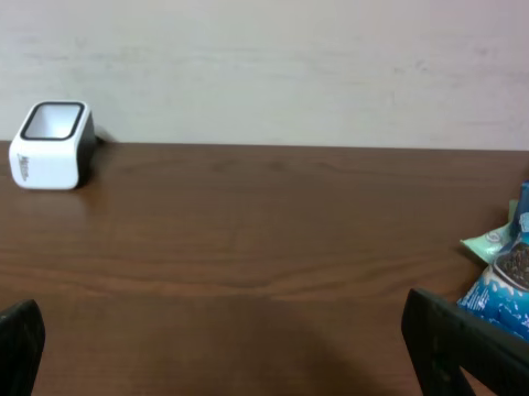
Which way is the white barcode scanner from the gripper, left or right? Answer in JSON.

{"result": "left"}

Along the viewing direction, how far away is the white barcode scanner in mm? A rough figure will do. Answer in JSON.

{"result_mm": 450}

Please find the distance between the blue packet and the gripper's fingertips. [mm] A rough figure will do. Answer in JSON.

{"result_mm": 303}

